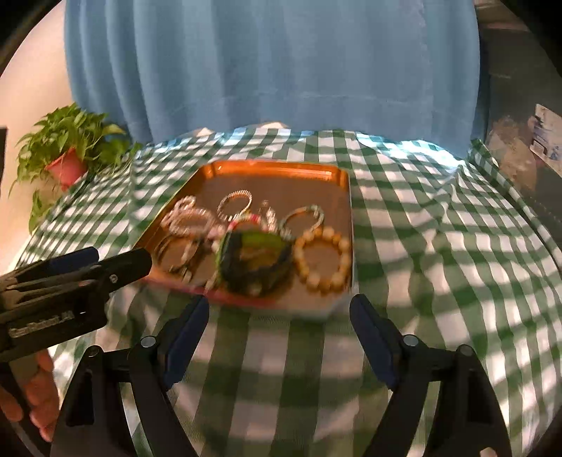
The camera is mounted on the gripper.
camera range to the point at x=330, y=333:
15.5 cm
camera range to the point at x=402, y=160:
37.6 cm
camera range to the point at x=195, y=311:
8.9 cm
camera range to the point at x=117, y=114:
43.9 cm
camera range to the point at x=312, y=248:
22.4 cm
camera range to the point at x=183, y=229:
25.4 cm
